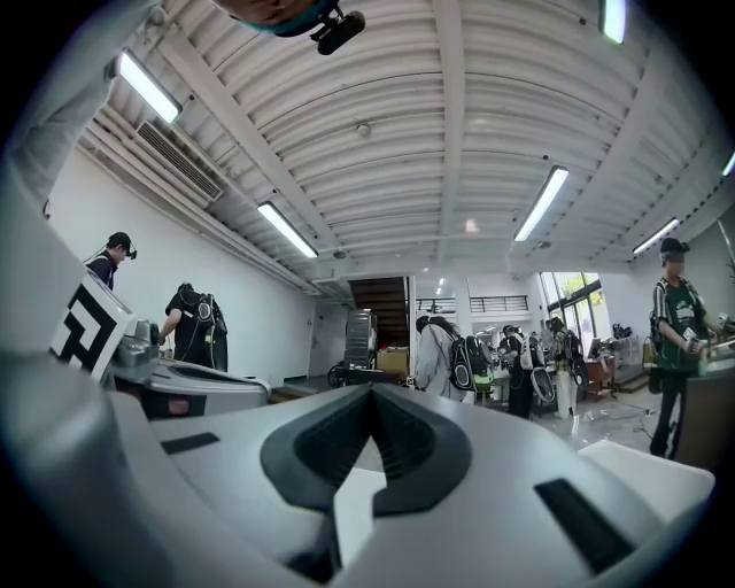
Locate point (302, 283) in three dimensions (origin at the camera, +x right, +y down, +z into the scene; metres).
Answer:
(-1.564, -0.383, 3.793)

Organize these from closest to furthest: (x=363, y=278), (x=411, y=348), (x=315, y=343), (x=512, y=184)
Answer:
(x=512, y=184) → (x=411, y=348) → (x=363, y=278) → (x=315, y=343)

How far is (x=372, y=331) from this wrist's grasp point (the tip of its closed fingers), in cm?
357.1

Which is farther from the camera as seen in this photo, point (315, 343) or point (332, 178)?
point (315, 343)

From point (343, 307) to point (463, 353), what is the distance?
16.520ft

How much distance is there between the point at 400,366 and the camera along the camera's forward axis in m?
2.872

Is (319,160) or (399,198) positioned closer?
(319,160)

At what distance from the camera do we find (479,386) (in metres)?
1.022

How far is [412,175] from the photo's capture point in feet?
5.319

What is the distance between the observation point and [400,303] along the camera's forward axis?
4304 mm

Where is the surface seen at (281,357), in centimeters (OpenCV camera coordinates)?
(-202.1, 131.3, 357.5)

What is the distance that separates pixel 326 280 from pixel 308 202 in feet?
6.446

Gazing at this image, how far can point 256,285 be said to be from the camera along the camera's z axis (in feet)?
9.919

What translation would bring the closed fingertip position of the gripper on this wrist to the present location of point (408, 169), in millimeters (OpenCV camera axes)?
(399, -1435, 1454)

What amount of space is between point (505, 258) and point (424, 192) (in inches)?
93.34

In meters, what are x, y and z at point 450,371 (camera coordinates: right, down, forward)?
(0.581, 0.523, 1.150)

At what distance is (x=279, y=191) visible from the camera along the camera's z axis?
1789 millimetres

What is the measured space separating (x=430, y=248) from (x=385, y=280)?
132.8cm

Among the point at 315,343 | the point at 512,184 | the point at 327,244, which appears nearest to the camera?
the point at 512,184

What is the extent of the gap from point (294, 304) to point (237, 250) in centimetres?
197.2

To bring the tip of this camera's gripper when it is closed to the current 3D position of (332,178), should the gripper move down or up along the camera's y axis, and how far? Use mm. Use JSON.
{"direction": "up", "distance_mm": 1430}

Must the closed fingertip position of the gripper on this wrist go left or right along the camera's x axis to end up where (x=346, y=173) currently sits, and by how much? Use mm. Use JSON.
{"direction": "left", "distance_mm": 267}

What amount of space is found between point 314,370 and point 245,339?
8.253 ft

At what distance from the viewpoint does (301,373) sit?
4196mm

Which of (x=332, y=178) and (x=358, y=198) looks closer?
(x=332, y=178)

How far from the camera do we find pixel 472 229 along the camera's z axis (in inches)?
91.97

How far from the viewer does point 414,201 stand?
1984 millimetres
